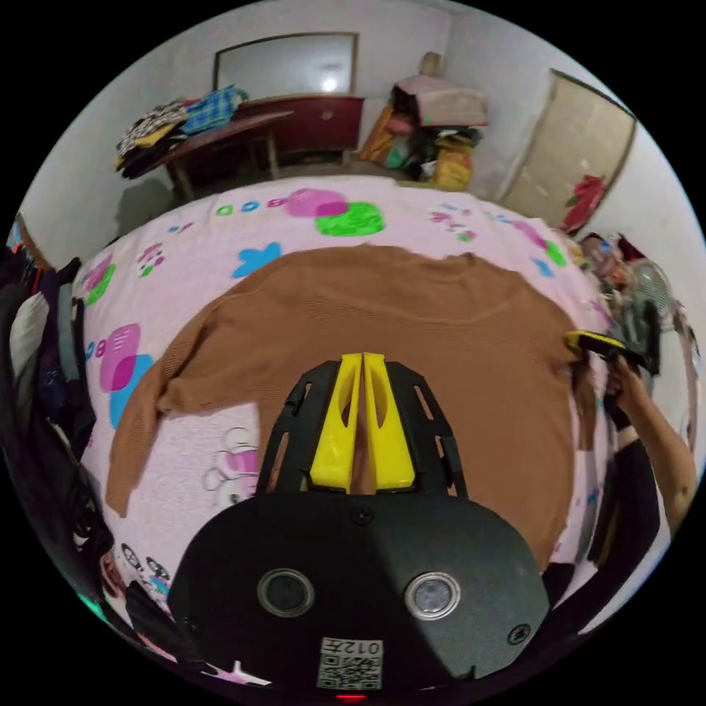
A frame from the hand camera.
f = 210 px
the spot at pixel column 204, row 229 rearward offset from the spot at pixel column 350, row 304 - 6 cm
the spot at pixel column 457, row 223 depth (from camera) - 41 cm
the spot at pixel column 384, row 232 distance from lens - 35 cm
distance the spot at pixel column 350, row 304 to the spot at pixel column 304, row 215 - 25 cm
